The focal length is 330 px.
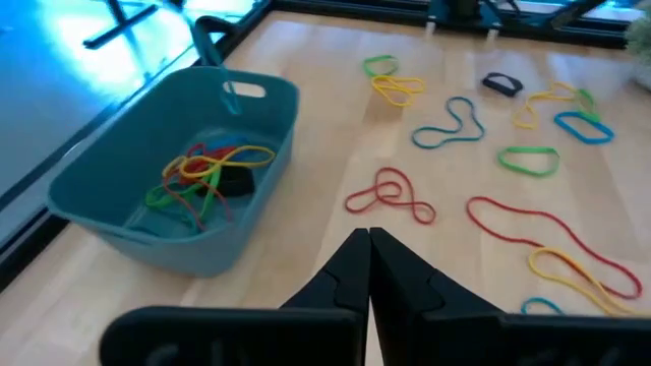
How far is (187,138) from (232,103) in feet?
0.21

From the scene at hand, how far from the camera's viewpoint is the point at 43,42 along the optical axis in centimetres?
237.7

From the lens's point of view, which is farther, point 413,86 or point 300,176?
point 413,86

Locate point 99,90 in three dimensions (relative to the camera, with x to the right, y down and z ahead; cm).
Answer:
(-137.1, -57.2, 194.9)

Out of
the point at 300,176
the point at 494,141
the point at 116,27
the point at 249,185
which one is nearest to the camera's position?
the point at 249,185

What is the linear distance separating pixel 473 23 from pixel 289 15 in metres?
0.34

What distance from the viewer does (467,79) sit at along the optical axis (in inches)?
19.25

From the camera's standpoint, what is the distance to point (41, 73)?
6.817ft

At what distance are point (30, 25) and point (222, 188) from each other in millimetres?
3409

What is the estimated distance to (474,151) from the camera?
38.5cm

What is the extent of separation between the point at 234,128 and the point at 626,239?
416mm

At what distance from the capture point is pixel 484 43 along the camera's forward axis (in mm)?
570

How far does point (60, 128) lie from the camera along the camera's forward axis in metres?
1.70

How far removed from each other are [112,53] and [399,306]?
285.3cm

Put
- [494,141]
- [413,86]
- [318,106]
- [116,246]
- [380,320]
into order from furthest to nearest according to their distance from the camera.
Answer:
[413,86] > [318,106] > [494,141] > [116,246] > [380,320]

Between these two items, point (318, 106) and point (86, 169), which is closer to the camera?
point (86, 169)

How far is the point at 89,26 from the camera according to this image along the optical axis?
2.57m

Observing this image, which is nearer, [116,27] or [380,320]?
[380,320]

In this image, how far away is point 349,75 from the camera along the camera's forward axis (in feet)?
1.62

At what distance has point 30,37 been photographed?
2426mm

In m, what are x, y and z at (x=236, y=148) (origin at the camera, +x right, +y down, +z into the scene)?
(-0.101, -0.041, 0.360)

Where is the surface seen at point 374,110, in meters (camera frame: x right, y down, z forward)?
(0.062, -0.102, 0.438)

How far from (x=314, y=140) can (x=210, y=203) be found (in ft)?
0.48
